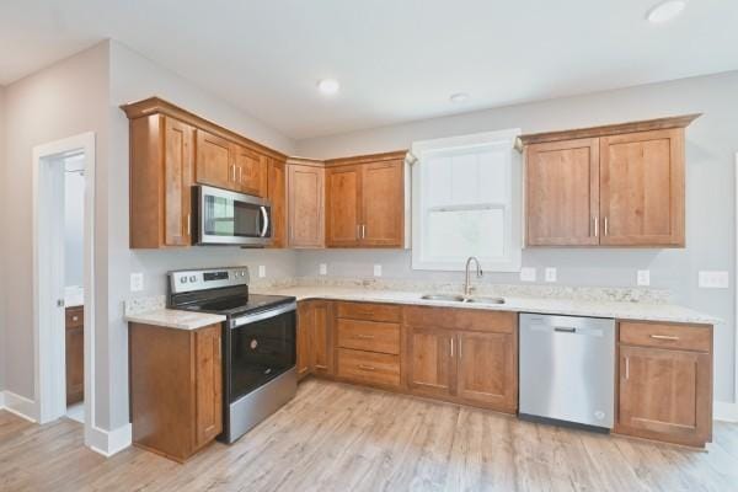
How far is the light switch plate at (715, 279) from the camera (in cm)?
265.6
